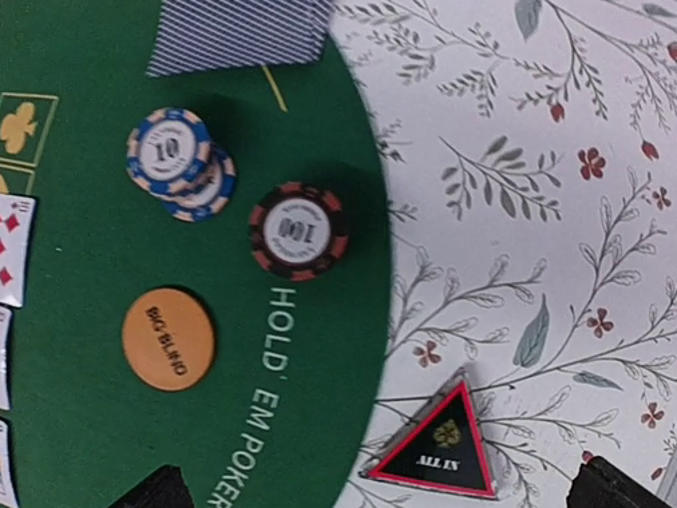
(1) camera to pixel x=27, y=455 distance pls
Solution: approximately 209 mm
(2) So how far away from us is the orange button at x=169, y=338 in this picture?
Solution: approximately 203 mm
(3) Between pixel x=117, y=91 and the red triangular marker at x=438, y=444, what's the distance?
Solution: approximately 241 mm
(4) Which is nearer to us in this shot, the red triangular marker at x=438, y=444 or pixel x=117, y=91?
Solution: the red triangular marker at x=438, y=444
(5) What's the camera's distance to pixel x=569, y=43?
Solution: approximately 205 mm
(6) Work out how far pixel x=670, y=270 is from the camera's viewpoint.
Solution: approximately 191 mm
